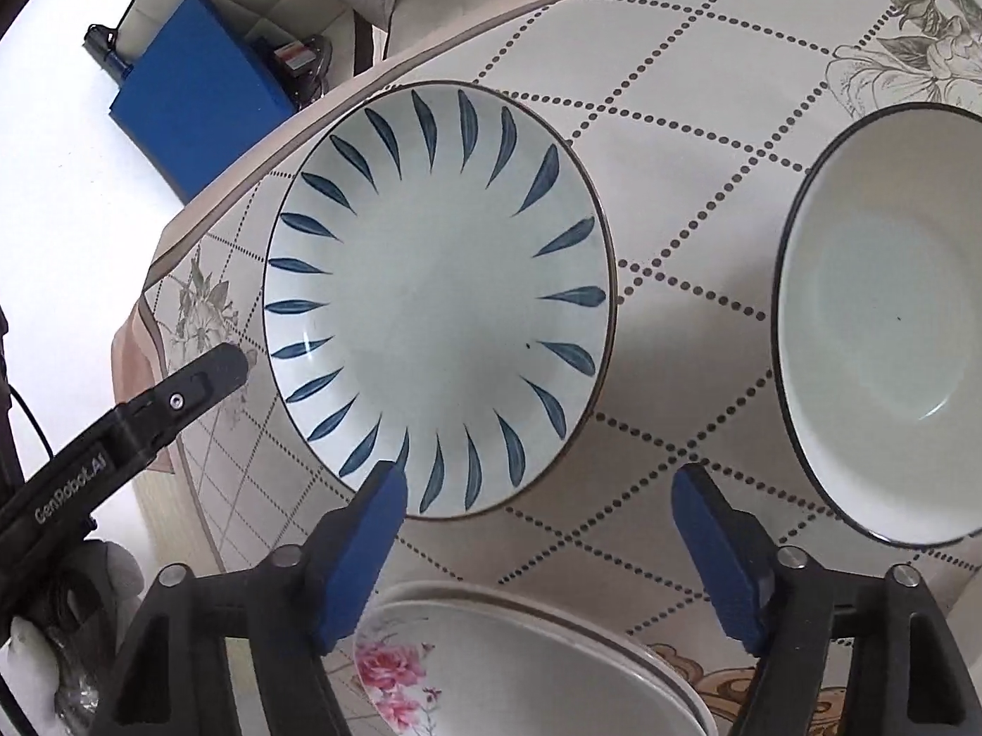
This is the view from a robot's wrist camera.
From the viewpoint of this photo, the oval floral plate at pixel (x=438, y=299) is nineteen centimetres away.
